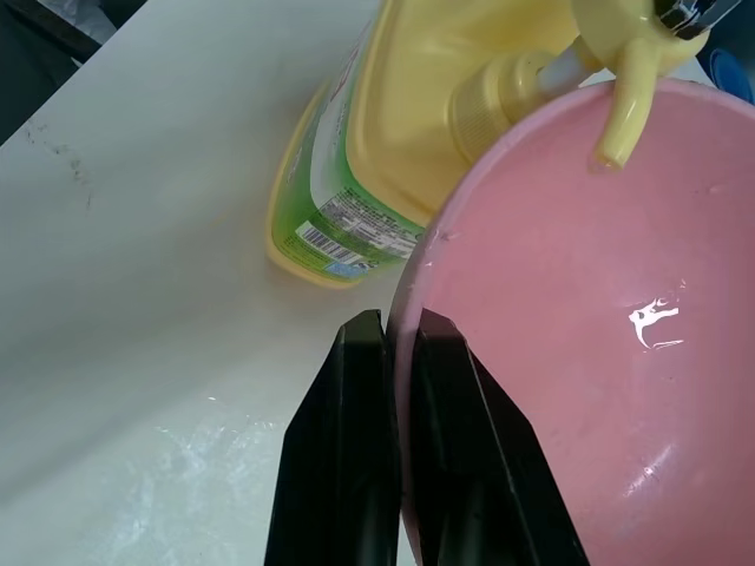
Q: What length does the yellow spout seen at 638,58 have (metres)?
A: 0.023 metres
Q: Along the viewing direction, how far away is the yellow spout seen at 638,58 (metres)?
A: 0.084 metres
